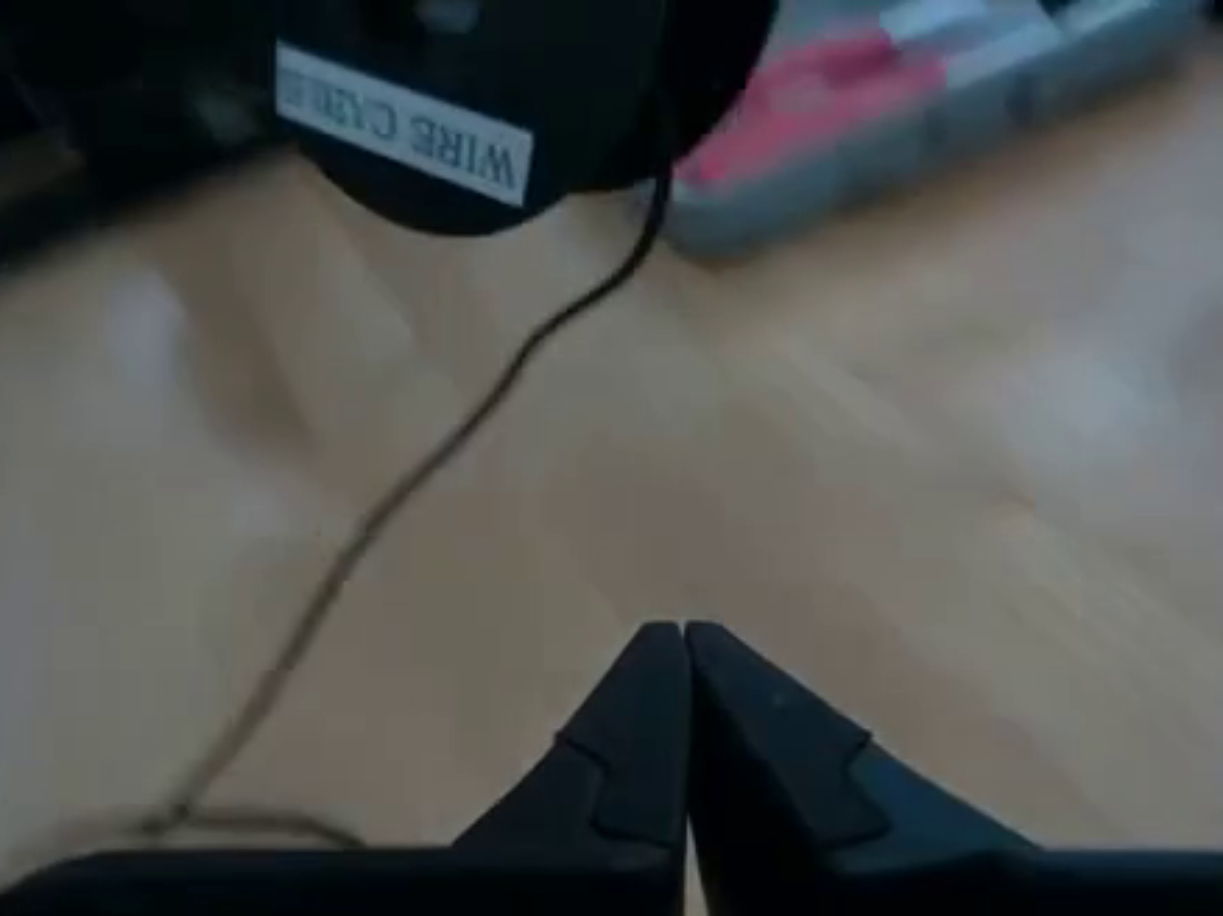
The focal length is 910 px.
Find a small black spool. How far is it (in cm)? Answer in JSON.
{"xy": [562, 68], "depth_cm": 9.8}
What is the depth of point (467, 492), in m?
0.239
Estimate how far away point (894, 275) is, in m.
0.262
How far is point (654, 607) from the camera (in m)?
0.198
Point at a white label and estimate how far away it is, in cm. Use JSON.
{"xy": [417, 129], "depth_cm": 10.8}
